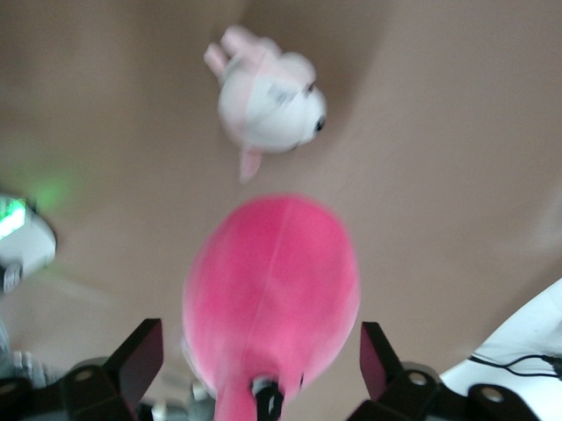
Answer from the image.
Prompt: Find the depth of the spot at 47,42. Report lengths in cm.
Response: The camera sees the spot at 47,42 at a depth of 50.5 cm.

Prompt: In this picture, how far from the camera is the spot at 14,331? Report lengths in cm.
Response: Relative to the camera, the spot at 14,331 sits at a depth of 110.0 cm.

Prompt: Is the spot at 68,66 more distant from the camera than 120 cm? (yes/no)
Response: No

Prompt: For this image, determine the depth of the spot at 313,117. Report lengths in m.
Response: The camera sees the spot at 313,117 at a depth of 0.345 m.

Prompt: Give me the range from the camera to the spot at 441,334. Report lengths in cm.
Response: From the viewpoint of this photo, the spot at 441,334 is 73.2 cm away.

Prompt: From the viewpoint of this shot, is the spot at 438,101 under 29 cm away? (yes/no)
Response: No

